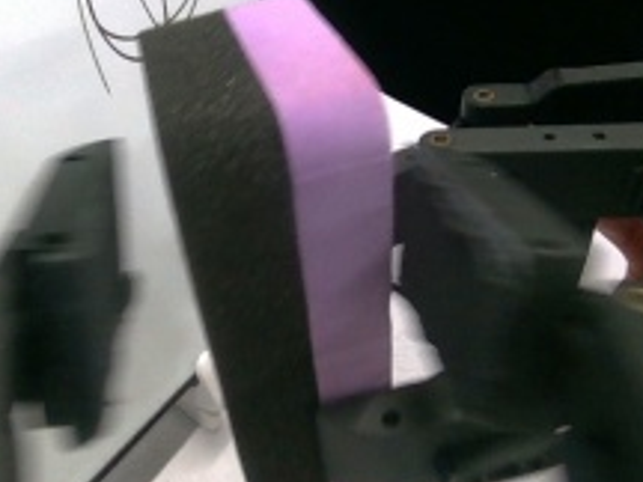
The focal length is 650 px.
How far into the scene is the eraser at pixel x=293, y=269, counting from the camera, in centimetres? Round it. approximately 10 cm
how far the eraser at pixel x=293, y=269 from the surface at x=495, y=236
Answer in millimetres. approximately 28 mm
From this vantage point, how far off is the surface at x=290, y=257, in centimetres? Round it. approximately 9 cm
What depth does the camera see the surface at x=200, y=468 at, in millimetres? approximately 232 mm
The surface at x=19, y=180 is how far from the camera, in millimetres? approximately 172 mm
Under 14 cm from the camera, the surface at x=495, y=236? yes
